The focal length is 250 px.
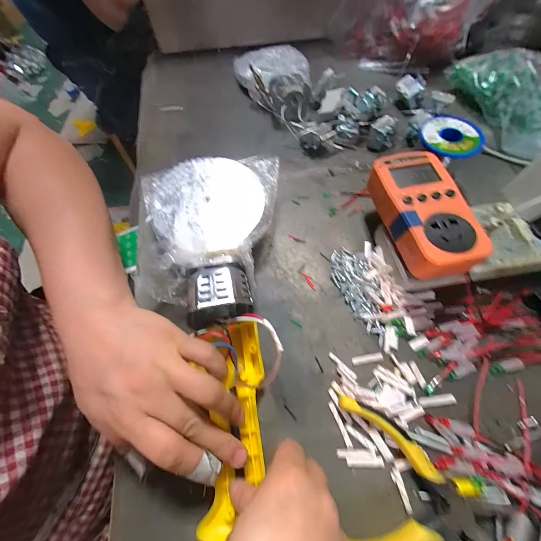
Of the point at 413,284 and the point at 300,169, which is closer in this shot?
the point at 413,284

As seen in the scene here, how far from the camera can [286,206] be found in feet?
1.051

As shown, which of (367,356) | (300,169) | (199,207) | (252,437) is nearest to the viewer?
(252,437)

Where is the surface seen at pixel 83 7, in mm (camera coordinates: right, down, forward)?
(-459, -648, 615)

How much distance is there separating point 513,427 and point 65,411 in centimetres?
37.7

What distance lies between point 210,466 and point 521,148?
506 millimetres

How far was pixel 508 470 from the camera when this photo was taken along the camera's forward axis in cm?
19.0

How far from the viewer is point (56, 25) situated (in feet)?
2.111

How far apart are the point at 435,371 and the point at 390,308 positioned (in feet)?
0.214

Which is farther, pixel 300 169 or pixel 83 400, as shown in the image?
pixel 300 169

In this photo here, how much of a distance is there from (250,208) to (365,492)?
0.864ft

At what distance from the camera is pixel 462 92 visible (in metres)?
0.391

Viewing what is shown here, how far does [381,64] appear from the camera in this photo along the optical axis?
429mm

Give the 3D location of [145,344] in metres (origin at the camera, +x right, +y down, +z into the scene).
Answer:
(-0.088, 0.052, 0.177)

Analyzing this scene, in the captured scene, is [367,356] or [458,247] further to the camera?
[367,356]

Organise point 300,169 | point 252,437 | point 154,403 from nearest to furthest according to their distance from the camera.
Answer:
1. point 154,403
2. point 252,437
3. point 300,169

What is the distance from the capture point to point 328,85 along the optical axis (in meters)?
0.381

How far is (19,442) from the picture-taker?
17.5 cm

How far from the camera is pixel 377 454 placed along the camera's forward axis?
201mm

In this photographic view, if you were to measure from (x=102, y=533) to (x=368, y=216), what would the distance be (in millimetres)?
469

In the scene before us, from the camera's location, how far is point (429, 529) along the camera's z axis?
17.0 centimetres

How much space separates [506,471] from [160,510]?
0.868ft

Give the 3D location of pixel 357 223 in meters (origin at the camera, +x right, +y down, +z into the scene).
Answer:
(0.105, -0.056, 0.302)
